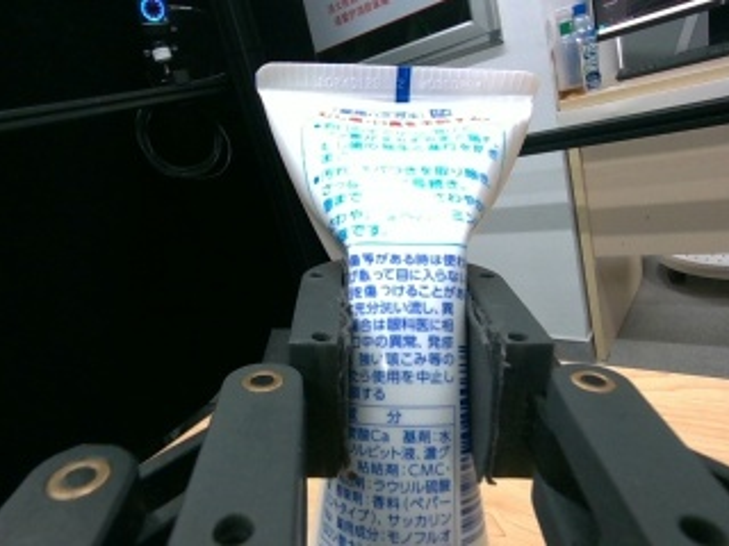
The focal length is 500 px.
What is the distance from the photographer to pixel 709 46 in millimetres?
1314

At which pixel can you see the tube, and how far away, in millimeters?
[402,228], 93 millimeters

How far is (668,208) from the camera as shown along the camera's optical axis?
116.2 centimetres

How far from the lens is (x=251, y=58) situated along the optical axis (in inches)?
51.24

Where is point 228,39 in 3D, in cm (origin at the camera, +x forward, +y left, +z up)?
(128.6, 35.6, 61.3)

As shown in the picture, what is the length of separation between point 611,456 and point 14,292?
1216mm

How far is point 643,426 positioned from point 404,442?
0.038 m

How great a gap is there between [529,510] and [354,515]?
0.248m

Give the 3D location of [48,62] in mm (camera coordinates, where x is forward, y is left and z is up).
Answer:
(1039, 676, 452)

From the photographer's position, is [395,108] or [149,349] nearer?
[395,108]

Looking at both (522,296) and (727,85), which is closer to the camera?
(727,85)

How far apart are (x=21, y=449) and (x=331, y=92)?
1230 millimetres

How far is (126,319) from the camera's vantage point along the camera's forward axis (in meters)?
1.186

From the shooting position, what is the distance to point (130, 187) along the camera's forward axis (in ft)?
3.917

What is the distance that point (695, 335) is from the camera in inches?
53.51

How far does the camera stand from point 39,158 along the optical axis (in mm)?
1041

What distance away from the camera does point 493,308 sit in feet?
0.280
